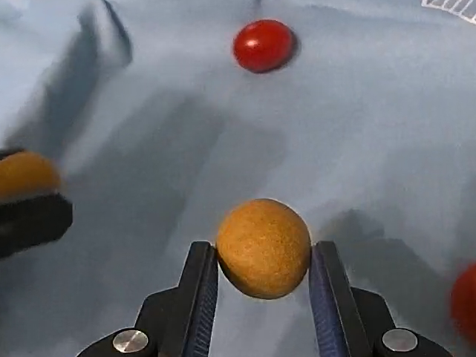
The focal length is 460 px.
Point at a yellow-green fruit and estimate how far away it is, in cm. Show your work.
Position in the image: (263, 243)
Edge pixels: (262, 199), (262, 297)
Size in the image = 297 - 199 = 98 px
Physical size ≈ 2.6 cm
Distance from the camera = focal length · physical size / size in the image = 460 · 2.6 / 98 = 12.2 cm
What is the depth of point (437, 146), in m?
0.180
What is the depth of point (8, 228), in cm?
11.8
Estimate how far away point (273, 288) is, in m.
0.111
